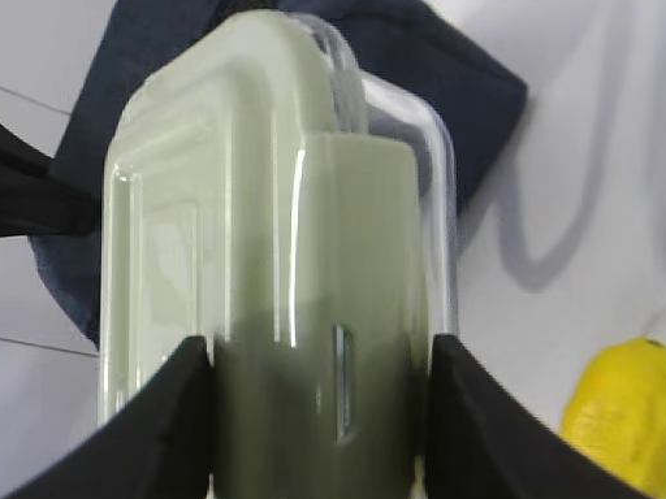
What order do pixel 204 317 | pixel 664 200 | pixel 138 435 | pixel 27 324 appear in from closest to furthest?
pixel 138 435, pixel 204 317, pixel 664 200, pixel 27 324

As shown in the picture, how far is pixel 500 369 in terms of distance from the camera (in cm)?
33.5

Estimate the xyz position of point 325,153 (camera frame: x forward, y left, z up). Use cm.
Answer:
(9.7, 0.1, 1.5)

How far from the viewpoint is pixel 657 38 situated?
1.034 ft

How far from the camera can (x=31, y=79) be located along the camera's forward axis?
0.919m

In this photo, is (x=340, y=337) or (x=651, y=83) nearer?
(x=340, y=337)

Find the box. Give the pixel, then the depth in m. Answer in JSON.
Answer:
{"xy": [275, 216], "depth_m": 0.101}

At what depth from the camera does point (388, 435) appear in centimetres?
9.8

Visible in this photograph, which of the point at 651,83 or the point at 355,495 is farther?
the point at 651,83

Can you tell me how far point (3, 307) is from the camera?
104.6cm

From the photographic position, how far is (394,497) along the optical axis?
0.098 metres

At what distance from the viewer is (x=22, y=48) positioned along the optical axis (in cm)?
91.0

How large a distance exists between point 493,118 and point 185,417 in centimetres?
28.7

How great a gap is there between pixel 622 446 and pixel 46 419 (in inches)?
42.07

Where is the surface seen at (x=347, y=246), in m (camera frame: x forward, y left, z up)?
(0.096, -0.002, 0.000)

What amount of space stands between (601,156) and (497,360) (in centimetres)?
11.7

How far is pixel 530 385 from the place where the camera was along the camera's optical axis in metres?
0.319

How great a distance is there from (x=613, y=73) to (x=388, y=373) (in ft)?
0.949
